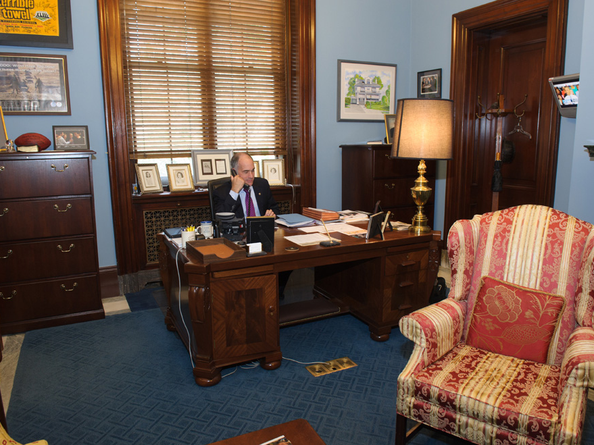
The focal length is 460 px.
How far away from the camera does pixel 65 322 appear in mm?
3435

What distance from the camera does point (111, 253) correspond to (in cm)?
414

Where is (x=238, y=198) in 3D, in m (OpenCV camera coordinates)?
(-0.46, -0.19, 3.61)

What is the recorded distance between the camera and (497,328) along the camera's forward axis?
206 centimetres

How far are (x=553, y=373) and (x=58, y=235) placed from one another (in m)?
3.23

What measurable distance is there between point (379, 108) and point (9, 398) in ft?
14.0

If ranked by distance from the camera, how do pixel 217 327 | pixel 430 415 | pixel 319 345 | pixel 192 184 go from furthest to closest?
pixel 192 184 > pixel 319 345 > pixel 217 327 > pixel 430 415

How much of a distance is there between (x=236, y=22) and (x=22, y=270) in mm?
2938

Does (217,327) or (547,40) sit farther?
(547,40)

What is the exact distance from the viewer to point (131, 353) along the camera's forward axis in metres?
2.96

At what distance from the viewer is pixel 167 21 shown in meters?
4.19

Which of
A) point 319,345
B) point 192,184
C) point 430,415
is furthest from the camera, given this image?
point 192,184

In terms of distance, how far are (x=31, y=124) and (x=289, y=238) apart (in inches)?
96.4

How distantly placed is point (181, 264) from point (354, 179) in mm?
2522

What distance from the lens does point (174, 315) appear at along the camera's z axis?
10.4 ft

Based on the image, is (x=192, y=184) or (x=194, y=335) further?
(x=192, y=184)

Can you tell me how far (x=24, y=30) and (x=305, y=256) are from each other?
2.96 metres

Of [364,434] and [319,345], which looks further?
[319,345]

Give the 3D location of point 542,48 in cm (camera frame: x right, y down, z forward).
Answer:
(217, -154, 405)

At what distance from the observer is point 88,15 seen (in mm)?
3783

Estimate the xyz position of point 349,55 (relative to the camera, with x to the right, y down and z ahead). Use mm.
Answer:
(554, -1780, 4860)

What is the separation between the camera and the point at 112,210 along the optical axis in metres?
4.08

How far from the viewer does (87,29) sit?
379 centimetres
